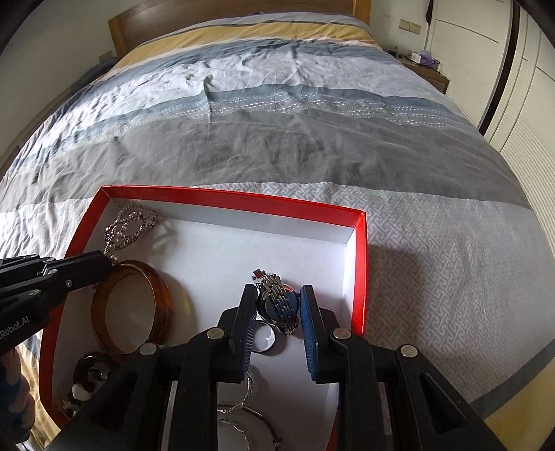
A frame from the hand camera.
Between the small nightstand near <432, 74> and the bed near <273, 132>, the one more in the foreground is the bed.
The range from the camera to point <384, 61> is 49.6 cm.
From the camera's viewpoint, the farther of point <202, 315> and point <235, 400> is point <202, 315>.
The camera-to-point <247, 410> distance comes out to 9.4 cm.
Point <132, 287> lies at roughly 13.6 cm from the camera.
